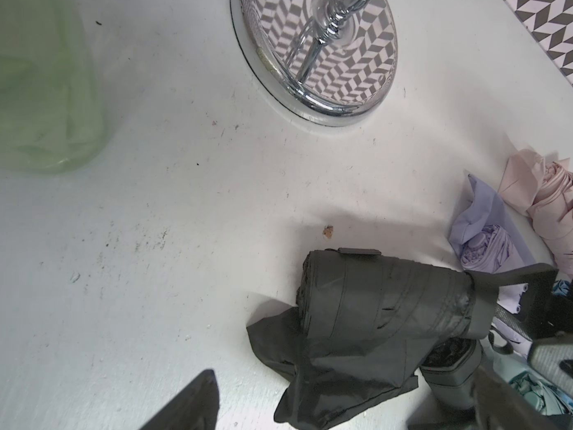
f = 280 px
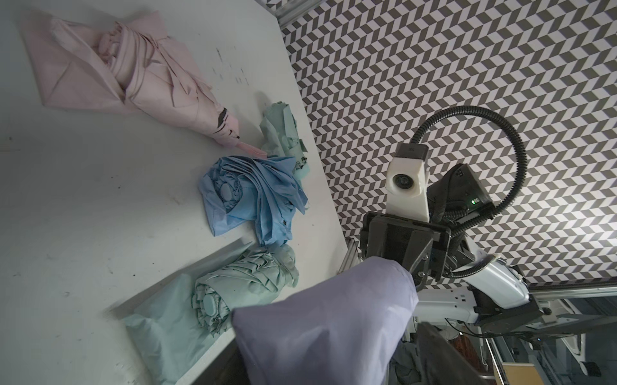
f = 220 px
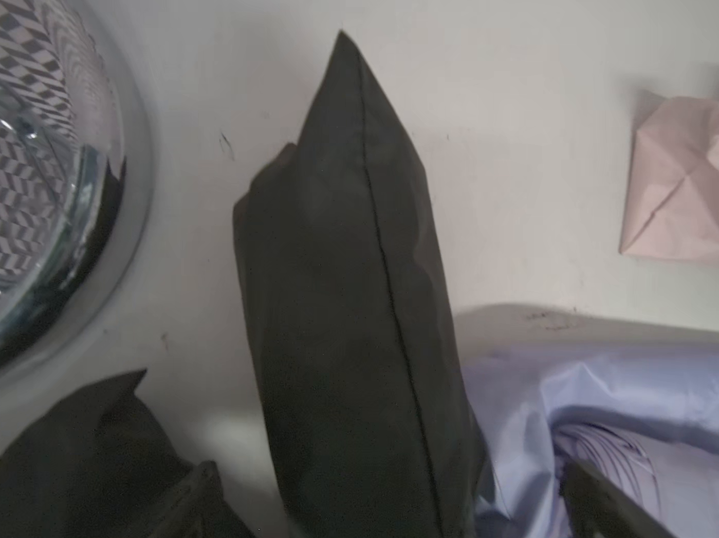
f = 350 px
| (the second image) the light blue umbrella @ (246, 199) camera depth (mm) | 313 |
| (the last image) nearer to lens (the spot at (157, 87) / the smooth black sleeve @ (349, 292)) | smooth black sleeve @ (349, 292) |
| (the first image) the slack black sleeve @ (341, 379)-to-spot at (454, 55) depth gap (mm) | 109 |
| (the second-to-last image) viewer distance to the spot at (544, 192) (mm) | 629 |
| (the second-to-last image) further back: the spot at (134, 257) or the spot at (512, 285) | spot at (512, 285) |
